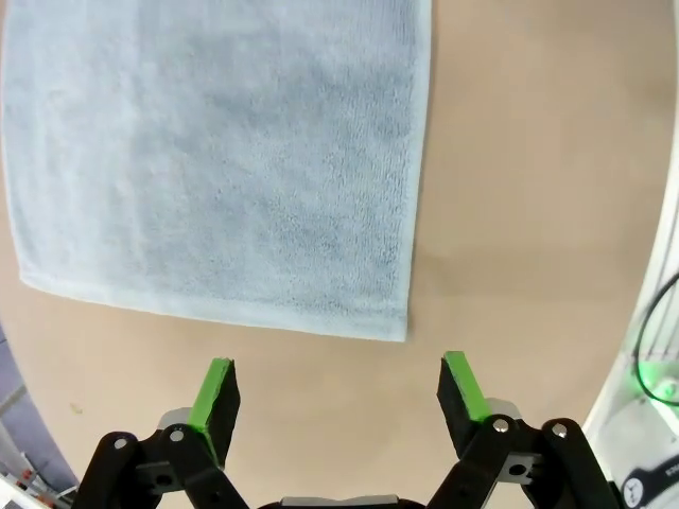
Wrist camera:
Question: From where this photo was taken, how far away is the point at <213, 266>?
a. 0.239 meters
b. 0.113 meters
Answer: a. 0.239 meters

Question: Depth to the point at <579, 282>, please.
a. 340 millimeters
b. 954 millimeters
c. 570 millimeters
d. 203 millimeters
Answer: d. 203 millimeters

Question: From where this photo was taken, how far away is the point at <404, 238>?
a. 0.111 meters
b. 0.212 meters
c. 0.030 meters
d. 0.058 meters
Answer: b. 0.212 meters

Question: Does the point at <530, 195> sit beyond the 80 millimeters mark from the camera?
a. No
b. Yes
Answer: b. Yes

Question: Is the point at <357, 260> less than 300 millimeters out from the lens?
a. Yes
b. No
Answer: a. Yes

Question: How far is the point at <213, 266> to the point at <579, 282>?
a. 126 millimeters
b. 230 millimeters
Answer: b. 230 millimeters

